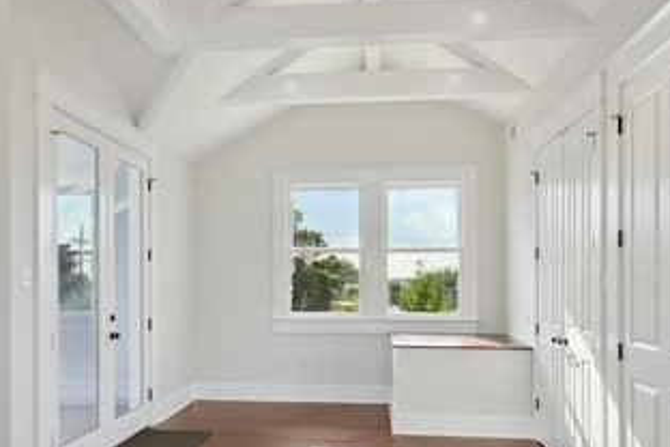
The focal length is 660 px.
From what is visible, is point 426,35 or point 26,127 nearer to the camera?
point 26,127

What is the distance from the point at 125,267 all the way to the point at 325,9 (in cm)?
246

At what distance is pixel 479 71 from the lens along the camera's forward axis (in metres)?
5.71

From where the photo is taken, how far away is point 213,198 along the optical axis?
707 centimetres

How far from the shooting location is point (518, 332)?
5.89 meters

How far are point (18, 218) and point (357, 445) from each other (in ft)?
9.25

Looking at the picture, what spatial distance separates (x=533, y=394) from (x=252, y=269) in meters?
3.21

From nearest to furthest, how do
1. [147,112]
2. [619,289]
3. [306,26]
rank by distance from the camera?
[619,289] → [306,26] → [147,112]

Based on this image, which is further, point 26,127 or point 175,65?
point 175,65

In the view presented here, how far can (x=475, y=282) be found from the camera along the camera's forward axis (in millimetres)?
6739

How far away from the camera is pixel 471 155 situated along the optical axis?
6.84 m

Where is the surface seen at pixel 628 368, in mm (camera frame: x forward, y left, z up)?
(3169, -1424, -712)

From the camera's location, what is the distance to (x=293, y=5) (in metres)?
4.56

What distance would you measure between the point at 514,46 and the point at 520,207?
146 cm

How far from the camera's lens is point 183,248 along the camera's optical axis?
21.9 feet

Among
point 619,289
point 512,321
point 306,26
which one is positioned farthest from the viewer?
point 512,321

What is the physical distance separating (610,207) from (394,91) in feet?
8.98

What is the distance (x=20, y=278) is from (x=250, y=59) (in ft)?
8.69

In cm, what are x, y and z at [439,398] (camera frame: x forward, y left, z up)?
(517, -83, -141)

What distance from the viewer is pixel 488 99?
6108 millimetres

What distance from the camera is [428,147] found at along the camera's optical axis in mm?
6907

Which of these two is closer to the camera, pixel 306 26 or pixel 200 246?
pixel 306 26

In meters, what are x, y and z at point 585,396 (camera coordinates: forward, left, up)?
(3.83, -1.48, -1.03)
